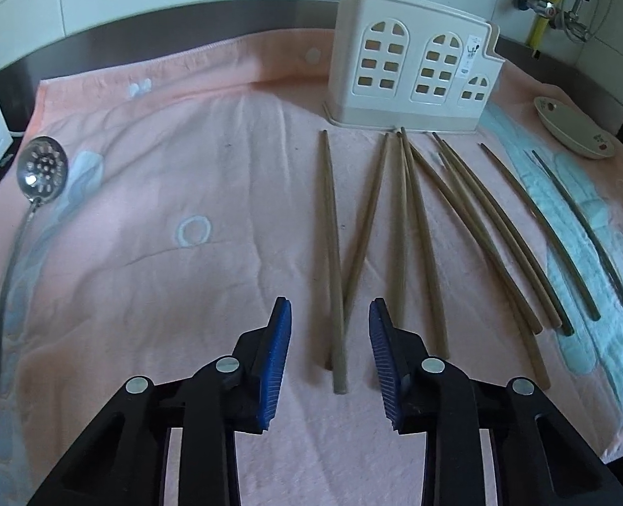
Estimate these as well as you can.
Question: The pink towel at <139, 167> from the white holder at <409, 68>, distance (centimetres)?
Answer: 26.5 cm

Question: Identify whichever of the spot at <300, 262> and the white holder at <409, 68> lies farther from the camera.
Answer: the white holder at <409, 68>

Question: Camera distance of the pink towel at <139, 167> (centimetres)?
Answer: 23.0 cm

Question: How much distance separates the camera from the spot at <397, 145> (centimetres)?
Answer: 28.2 cm

